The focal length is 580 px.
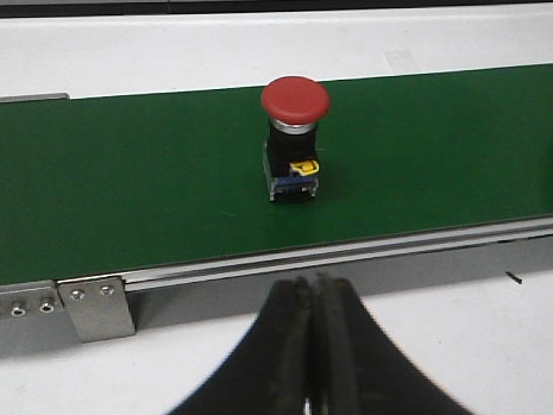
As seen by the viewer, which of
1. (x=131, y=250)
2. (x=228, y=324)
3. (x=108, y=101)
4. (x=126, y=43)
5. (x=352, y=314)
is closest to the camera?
(x=352, y=314)

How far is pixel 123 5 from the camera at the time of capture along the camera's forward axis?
0.60 metres

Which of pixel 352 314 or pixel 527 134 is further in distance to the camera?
pixel 527 134

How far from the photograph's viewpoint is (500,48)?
1.960 ft

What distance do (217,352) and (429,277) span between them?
0.524 ft

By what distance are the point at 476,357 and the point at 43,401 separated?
0.27 metres

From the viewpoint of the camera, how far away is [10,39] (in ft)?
1.84

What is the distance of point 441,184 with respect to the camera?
384 mm

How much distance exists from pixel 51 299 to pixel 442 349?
0.24 metres

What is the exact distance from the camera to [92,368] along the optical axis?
0.37 metres

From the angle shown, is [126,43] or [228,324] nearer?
[228,324]

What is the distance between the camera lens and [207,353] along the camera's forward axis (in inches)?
14.92

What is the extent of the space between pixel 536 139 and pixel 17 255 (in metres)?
0.35

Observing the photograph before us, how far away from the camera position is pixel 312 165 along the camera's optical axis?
1.137 feet

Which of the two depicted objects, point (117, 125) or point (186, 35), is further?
point (186, 35)

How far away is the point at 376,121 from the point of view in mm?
420

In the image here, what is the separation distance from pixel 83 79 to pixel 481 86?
1.134 ft

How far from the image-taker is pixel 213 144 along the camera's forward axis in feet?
1.30

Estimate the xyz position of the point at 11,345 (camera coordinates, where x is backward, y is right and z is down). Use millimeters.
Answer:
(-378, -163, 85)

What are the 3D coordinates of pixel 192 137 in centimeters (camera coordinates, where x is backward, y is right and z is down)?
(-40.1, -5.8, -4.8)

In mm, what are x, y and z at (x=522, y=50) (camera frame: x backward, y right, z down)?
(-597, 259, -165)

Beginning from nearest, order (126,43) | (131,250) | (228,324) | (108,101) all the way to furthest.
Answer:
(131,250)
(228,324)
(108,101)
(126,43)

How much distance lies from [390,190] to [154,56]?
0.29m
